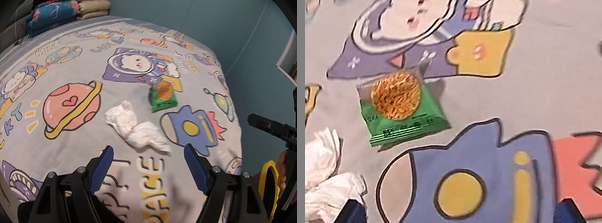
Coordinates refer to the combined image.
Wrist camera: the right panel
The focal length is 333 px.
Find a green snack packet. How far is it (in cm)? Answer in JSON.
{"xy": [402, 112], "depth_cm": 30.7}
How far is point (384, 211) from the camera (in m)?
0.28
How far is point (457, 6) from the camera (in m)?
0.42
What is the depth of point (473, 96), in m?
0.33
